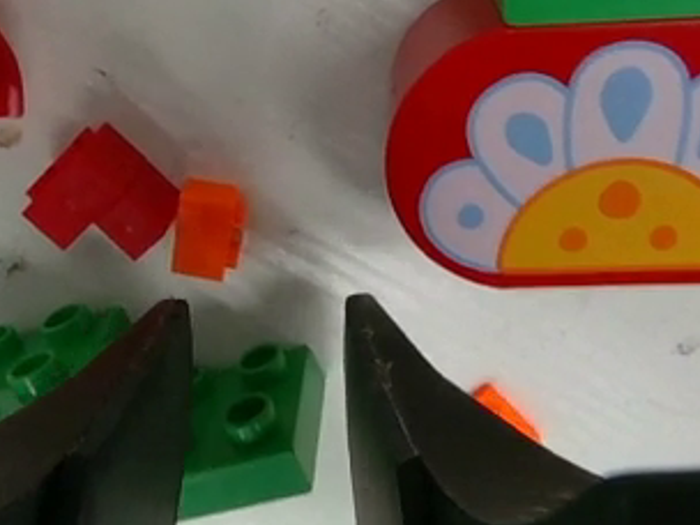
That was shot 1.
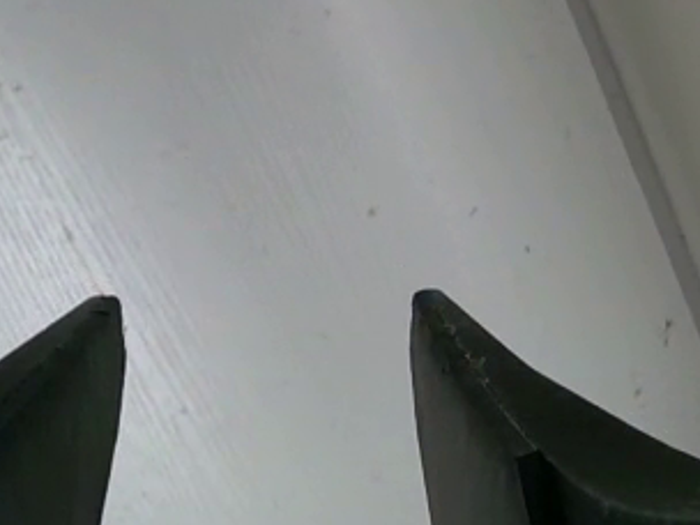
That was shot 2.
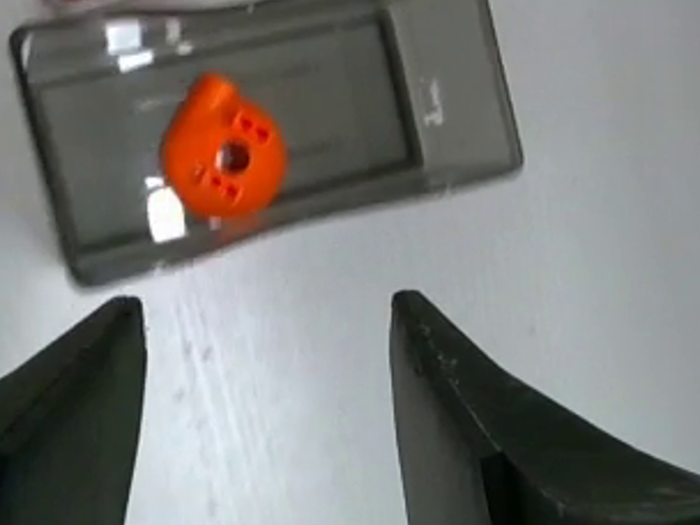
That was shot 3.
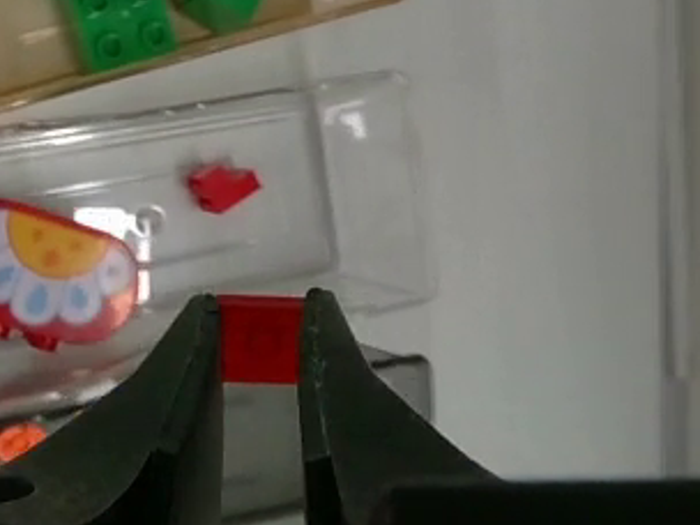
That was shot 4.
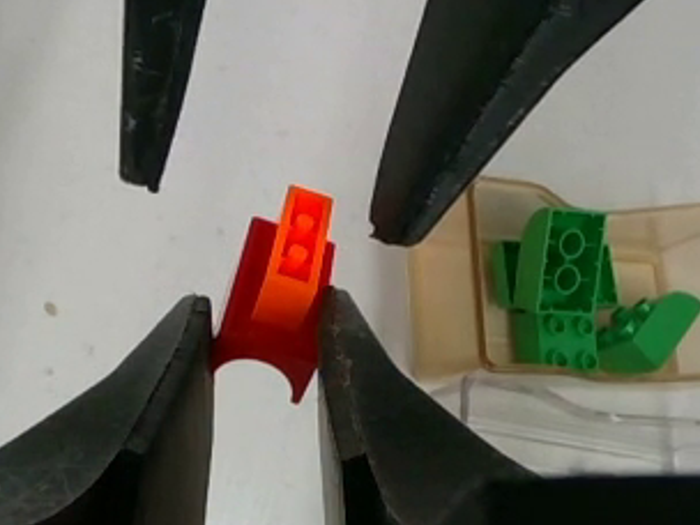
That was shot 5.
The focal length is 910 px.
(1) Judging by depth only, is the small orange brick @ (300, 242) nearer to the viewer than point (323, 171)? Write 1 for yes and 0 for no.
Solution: 1
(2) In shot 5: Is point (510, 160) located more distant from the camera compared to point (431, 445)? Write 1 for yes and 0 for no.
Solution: 1
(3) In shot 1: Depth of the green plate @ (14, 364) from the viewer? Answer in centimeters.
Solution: 15.7 centimetres
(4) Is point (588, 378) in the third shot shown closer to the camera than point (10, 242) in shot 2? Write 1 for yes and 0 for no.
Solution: 0
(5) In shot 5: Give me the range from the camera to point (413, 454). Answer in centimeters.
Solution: 8.4 centimetres
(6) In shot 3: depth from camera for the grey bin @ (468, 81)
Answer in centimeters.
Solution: 33.7 centimetres
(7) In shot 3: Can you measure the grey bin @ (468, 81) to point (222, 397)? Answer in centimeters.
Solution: 15.0 centimetres
